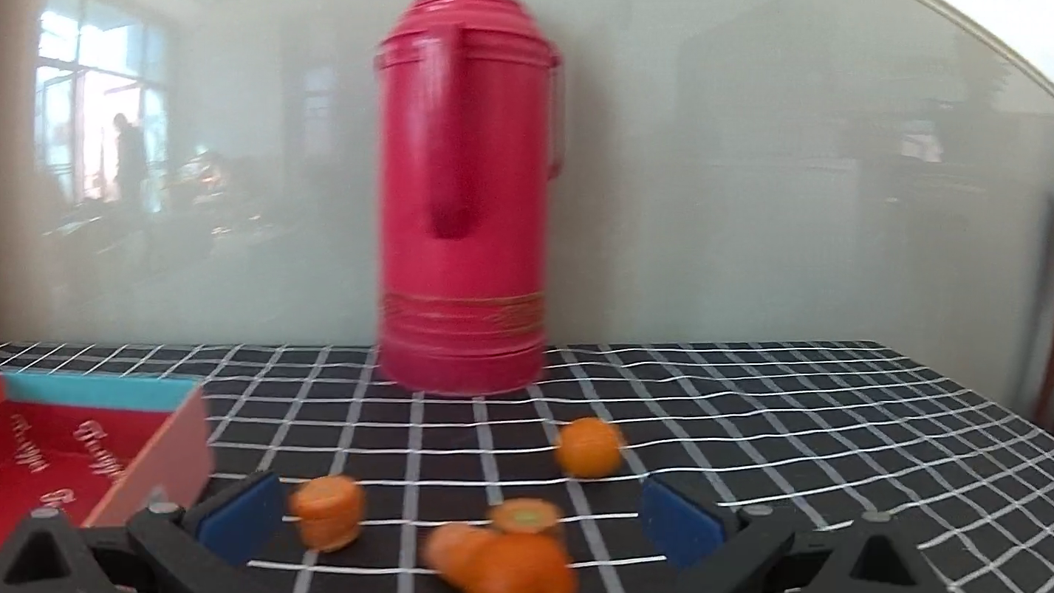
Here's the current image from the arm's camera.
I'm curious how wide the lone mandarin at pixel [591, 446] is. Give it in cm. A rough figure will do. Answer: approximately 4 cm
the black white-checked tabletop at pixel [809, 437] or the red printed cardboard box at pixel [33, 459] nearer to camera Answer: the red printed cardboard box
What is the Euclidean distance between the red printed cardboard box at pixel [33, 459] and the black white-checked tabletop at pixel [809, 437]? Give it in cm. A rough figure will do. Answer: approximately 55 cm
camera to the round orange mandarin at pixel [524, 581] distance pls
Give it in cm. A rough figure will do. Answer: approximately 19 cm
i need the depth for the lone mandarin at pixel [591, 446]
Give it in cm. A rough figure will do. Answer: approximately 30 cm
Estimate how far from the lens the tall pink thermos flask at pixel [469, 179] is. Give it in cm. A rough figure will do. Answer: approximately 38 cm
